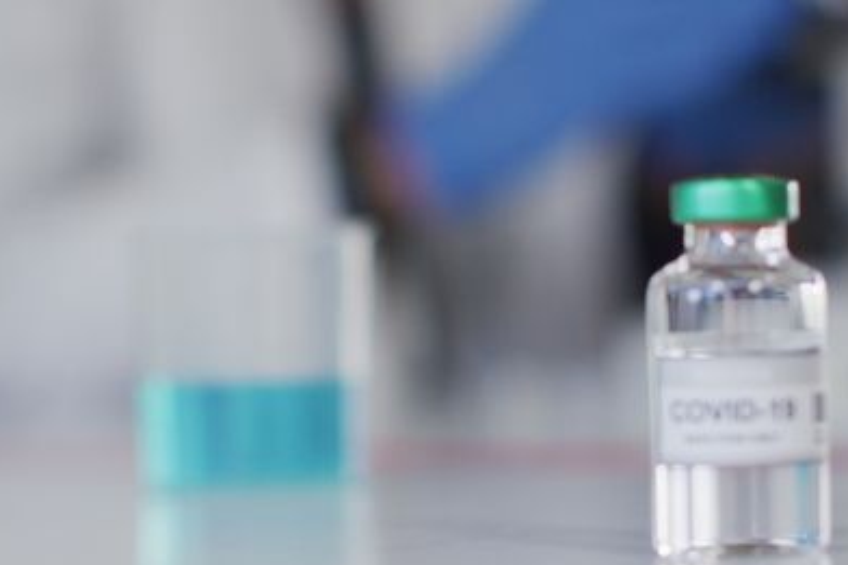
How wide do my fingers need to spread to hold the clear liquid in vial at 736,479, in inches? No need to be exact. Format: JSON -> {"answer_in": 1}
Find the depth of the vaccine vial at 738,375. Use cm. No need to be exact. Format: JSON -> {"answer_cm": 55}
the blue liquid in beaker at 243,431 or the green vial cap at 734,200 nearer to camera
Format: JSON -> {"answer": "green vial cap"}
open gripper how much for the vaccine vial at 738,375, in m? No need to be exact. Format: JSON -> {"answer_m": 0.03}
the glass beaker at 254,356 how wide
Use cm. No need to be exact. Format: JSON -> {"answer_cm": 5}
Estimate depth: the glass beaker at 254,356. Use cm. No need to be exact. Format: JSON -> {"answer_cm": 79}
